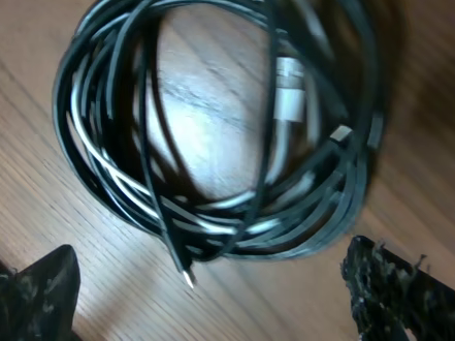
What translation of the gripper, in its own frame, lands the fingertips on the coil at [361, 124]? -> 6.0 centimetres to the right, 2.9 centimetres up and 4.8 centimetres forward
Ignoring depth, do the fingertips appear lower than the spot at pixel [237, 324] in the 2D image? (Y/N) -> N
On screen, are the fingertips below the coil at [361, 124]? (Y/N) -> Y
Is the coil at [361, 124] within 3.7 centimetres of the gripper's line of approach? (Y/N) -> N
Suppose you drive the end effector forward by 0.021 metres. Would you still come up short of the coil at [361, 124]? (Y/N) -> Y
